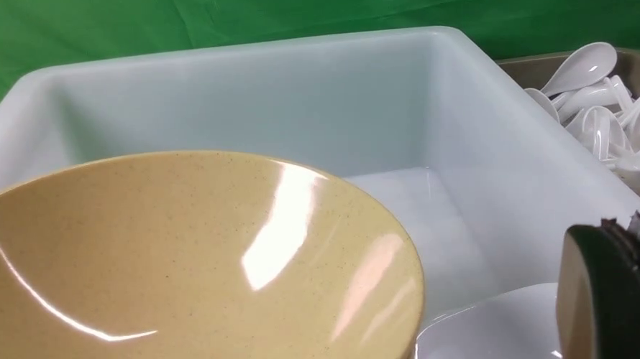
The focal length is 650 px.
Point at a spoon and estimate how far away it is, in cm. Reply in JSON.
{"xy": [587, 67], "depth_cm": 69.5}
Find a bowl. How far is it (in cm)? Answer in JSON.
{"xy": [203, 253], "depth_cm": 36.2}
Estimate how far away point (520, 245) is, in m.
0.468
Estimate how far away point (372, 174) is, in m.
0.678
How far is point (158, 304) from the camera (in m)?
0.348
